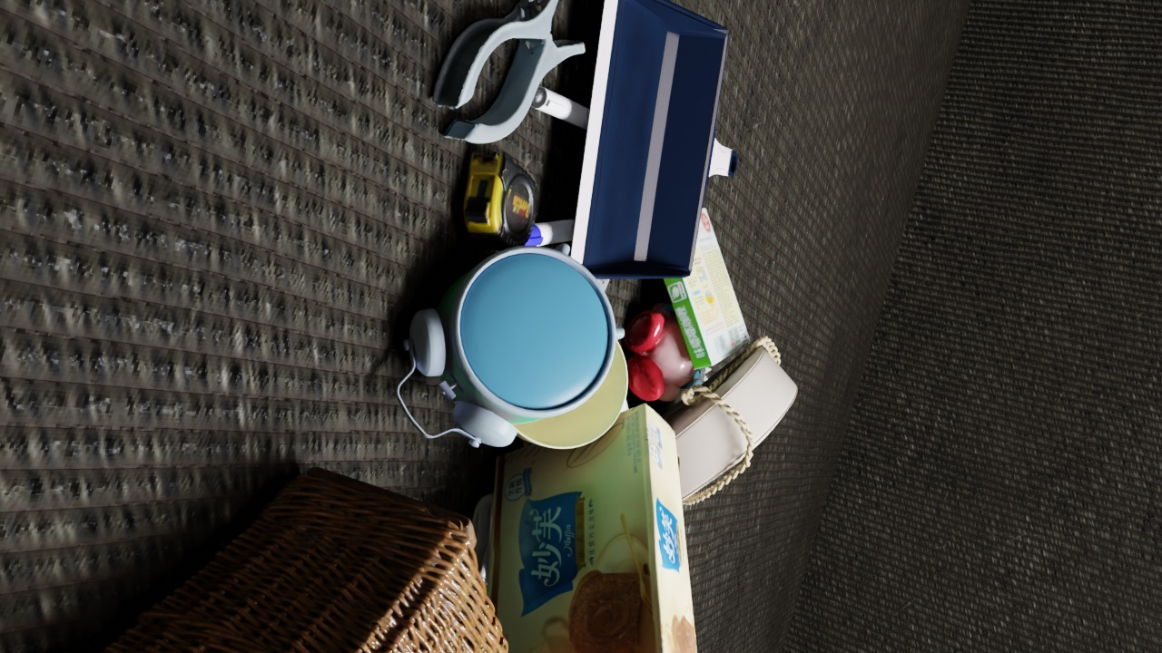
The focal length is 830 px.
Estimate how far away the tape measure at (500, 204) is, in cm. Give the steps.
Endpoints: (503, 152), (504, 243)
True size ≈ 6.6 cm
Size in the image = √((504 - 503)² + (243 - 152)²) = 91 px
Depth = focal length × true size / size in the image = 830 × 6.6 / 91 = 60.2 cm
